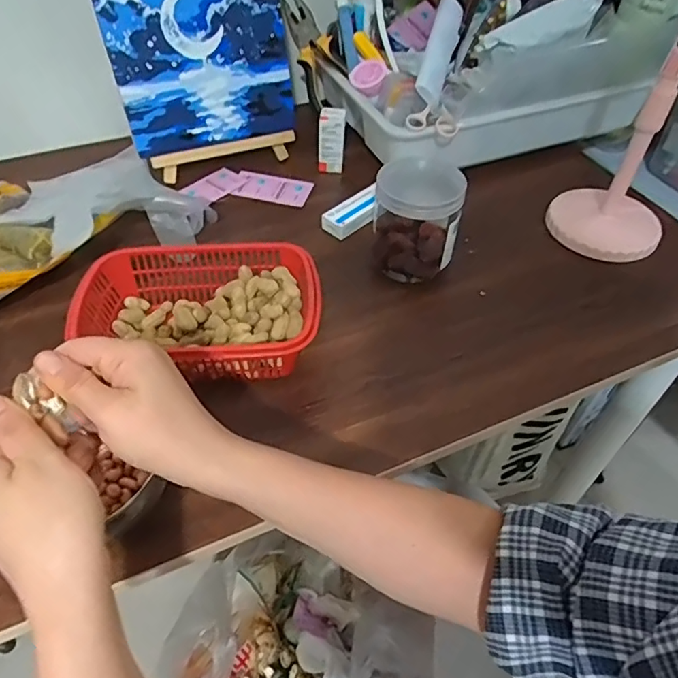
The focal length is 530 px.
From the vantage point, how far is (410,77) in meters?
0.625

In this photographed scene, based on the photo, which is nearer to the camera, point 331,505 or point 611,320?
point 331,505

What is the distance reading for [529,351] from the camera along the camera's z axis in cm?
50.0

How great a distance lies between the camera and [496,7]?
23.00 inches

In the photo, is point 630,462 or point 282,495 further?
point 630,462

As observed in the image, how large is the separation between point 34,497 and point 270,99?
20.81 inches

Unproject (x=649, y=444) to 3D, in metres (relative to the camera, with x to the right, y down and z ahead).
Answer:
(0.739, 0.252, 1.263)

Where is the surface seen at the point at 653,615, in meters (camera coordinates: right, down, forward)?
(0.157, 0.138, 0.266)

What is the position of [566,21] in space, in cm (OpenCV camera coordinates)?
(23.9, -33.4, 55.9)

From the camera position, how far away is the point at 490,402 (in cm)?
45.7

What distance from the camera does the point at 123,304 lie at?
498 mm

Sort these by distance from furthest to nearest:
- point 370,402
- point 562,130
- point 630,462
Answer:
point 630,462
point 562,130
point 370,402

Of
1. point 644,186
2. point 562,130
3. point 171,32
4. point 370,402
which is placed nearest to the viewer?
point 370,402

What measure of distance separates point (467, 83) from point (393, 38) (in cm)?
14.0

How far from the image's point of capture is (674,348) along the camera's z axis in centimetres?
50.4

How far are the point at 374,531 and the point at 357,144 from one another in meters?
0.544

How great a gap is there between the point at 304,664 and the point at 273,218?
571 mm

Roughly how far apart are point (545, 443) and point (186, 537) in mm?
770

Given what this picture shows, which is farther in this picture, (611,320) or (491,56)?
(491,56)

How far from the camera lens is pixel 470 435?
43.4 cm

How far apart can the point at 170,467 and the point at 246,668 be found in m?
0.536

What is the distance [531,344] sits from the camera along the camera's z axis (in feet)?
1.665

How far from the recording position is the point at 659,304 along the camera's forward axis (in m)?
0.538
